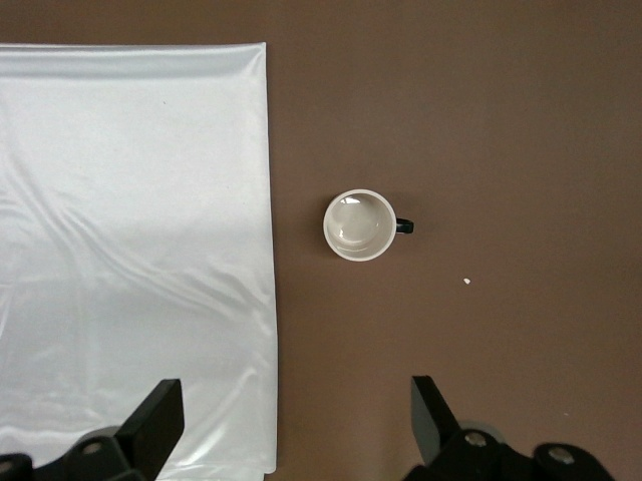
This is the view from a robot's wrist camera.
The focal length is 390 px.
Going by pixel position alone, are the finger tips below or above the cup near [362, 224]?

In the image, the finger tips are below the cup near [362, 224].

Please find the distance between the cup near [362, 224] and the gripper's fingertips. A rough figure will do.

I'd put it at 44 centimeters.

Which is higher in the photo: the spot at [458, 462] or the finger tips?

The finger tips are higher in the photo.

